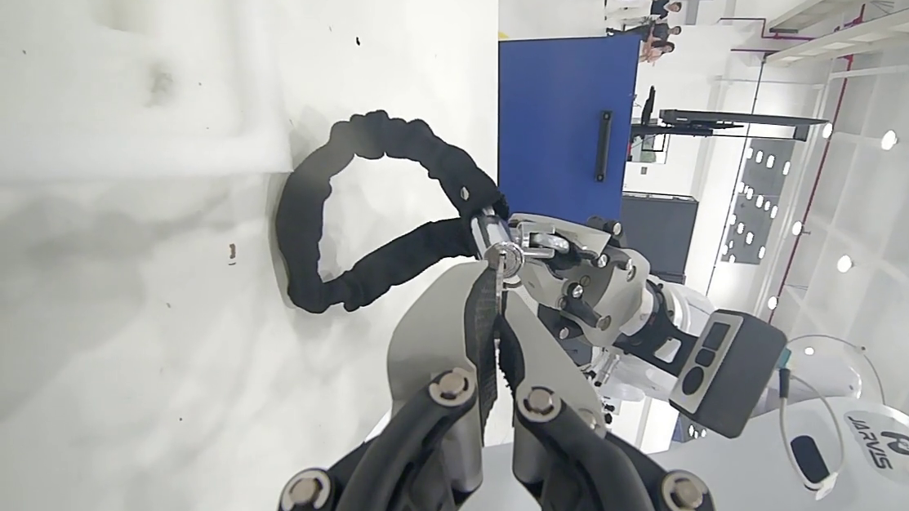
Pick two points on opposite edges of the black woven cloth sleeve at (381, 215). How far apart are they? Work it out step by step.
Physical size ≈ 10.9 cm
Opposite edges: (337, 123), (412, 278)
Size in pixels = √((412 − 337)² + (278 − 123)²) = 172 px
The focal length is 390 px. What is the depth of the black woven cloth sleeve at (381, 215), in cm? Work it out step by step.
Depth = focal length × physical size ÷ size in pixels = 390 × 10.9 ÷ 172 = 24.7 cm
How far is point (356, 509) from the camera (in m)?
0.07
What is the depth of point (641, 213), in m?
3.76
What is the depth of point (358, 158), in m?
0.31
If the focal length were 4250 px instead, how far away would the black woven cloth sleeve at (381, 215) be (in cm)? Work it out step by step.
Depth = focal length × physical size ÷ size in pixels = 4250 × 10.9 ÷ 172 = 269.3 cm
